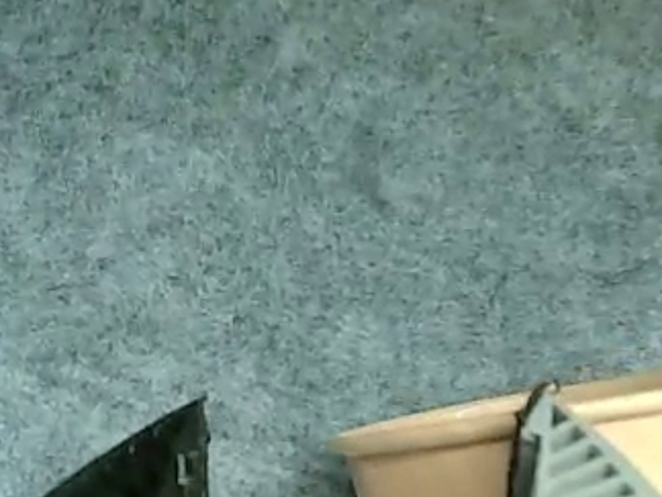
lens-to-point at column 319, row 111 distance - 19 centimeters.
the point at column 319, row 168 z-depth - 19 centimeters.
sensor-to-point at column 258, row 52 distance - 19 centimeters.
